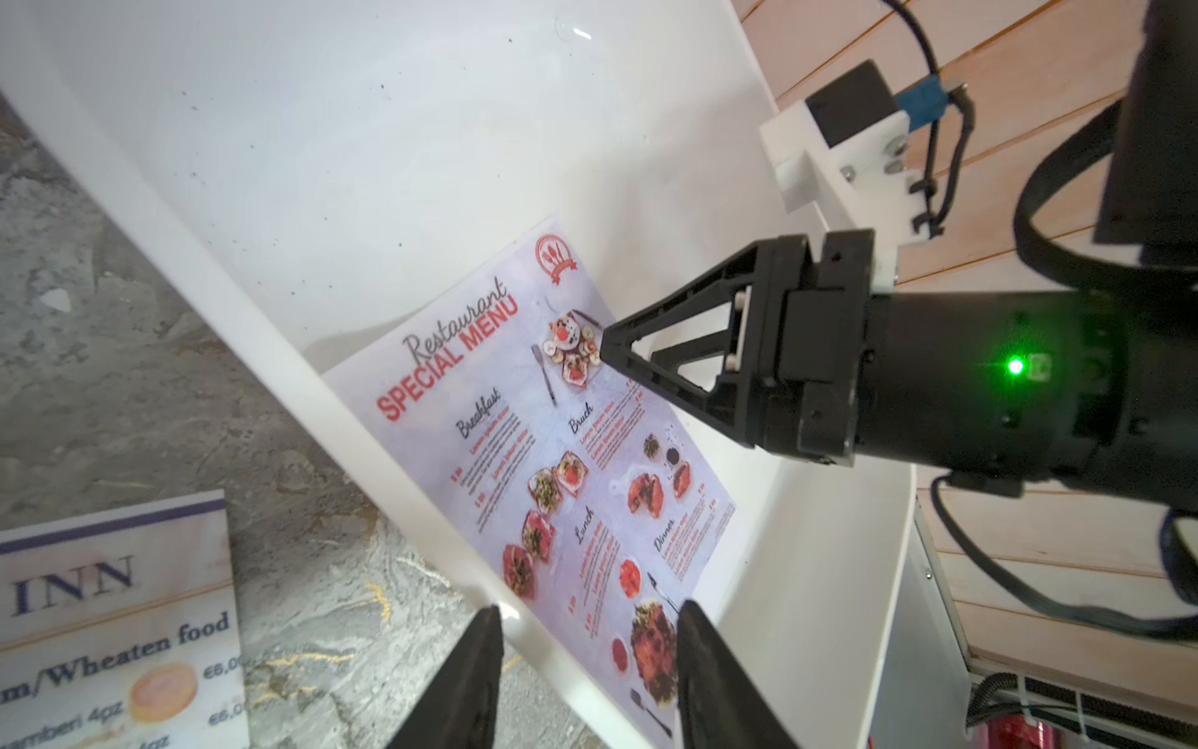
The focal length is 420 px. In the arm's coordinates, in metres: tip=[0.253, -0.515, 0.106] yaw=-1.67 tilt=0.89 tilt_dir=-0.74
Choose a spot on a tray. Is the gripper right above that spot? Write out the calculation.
Tray: pixel (323, 163)
Where the gripper would land: (458, 560)
Offset right in the image ≈ -0.059 m
Offset up in the image ≈ 0.131 m
Image right, in the arm's axes = (cos(yaw), sin(yaw)) = (cos(-1.67), sin(-1.67)) = (-0.099, -0.995)
Image up, in the arm's axes = (-sin(yaw), cos(yaw)) = (0.995, -0.099)
Move = offset right × image right + offset up × image up = -0.059 × (-0.099, -0.995) + 0.131 × (0.995, -0.099) = (0.136, 0.046) m
Target = tip + move = (0.253, -0.515) + (0.136, 0.046) = (0.389, -0.469) m
Distance to move = √(0.136² + 0.046²) = 0.144 m
Lined up (within 0.02 m)? 0.144 ≥ 0.02, so no
